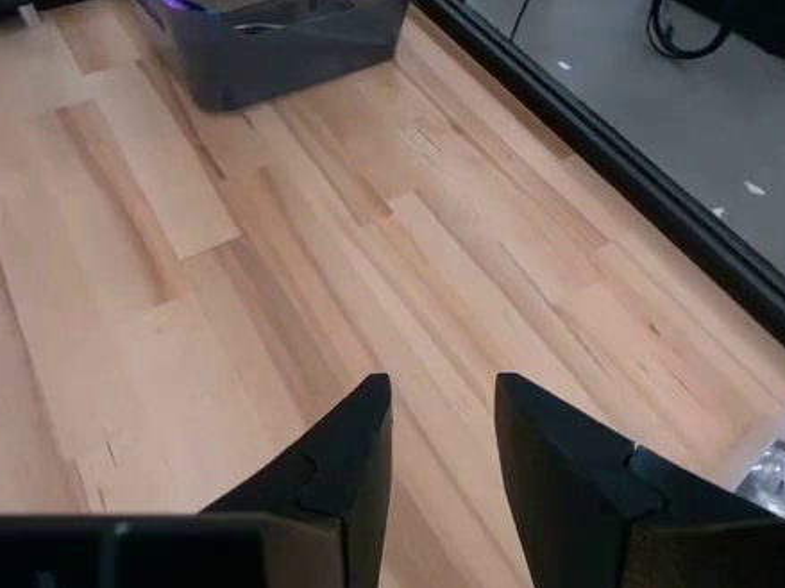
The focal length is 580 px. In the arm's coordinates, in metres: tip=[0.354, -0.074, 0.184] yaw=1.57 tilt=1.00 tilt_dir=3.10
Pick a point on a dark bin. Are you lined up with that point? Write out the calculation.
Dark bin: pixel (260, 33)
Where the gripper would land if lowered straight down: (395, 586)
Gap right in the picture ≈ -0.102 m
Gap up in the picture ≈ 0.351 m
Picture right, in the arm's axes = (cos(yaw), sin(yaw)) = (cos(1.57), sin(1.57)) = (0.001, 1.000)
Picture up, in the arm's axes = (-sin(yaw), cos(yaw)) = (-1.000, 0.001)
Move = gap right * picture right + gap up * picture up = -0.102 * (0.001, 1.000) + 0.351 * (-1.000, 0.001) = (-0.351, -0.102) m
Goal = tip + move = (0.354, -0.074) + (-0.351, -0.102) = (0.003, -0.176) m
Distance to move = sqrt((-0.351)^2 + (-0.102)^2) = 0.366 m
Lined up (within 0.02 m)? 0.366 >= 0.02, so no
